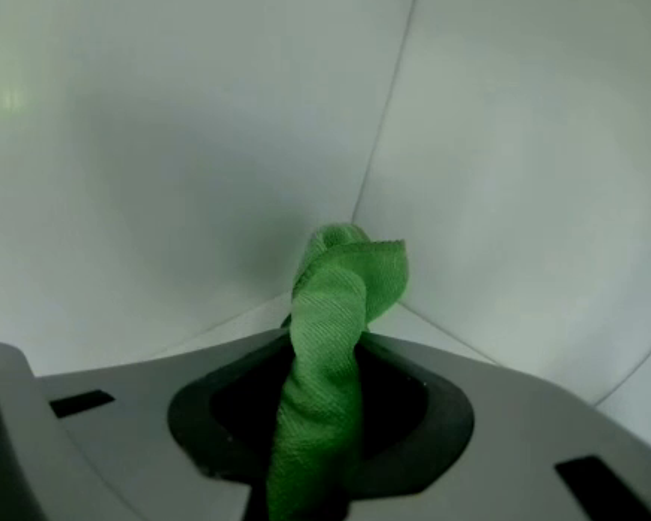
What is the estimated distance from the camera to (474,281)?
14.4 centimetres

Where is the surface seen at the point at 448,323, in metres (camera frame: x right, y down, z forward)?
(0.096, 0.052, 0.166)

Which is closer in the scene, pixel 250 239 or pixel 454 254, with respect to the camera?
pixel 250 239

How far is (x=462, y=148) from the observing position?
117 mm

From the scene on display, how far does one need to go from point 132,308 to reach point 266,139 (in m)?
0.098

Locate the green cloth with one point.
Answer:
(336,291)

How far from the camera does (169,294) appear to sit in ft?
0.319

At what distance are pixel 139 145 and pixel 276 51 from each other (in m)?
0.065

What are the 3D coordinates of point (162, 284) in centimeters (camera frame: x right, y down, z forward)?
(-7.4, 1.3, 9.1)

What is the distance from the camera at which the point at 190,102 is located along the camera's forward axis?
0.060 metres

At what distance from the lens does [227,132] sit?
76 mm

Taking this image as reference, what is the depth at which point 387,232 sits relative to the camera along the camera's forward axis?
170 millimetres

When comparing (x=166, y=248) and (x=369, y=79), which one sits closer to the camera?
(x=166, y=248)

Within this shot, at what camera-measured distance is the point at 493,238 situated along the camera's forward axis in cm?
12.6

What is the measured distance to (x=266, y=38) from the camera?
0.061 m

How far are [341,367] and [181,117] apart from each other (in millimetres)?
113

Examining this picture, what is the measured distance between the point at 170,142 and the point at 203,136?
1.3 centimetres
